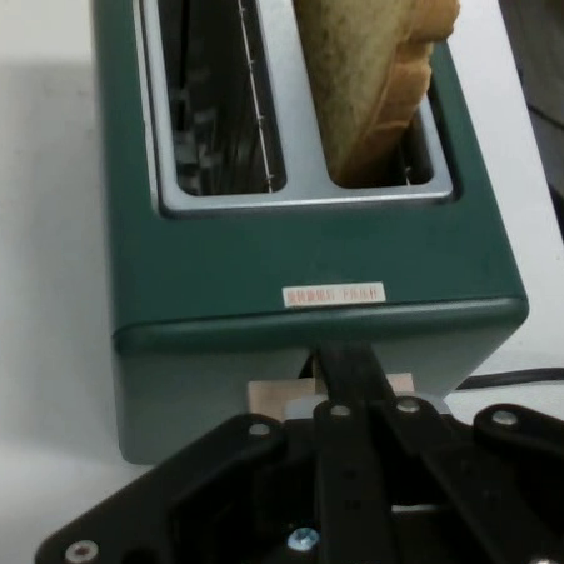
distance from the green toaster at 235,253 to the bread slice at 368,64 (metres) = 0.083
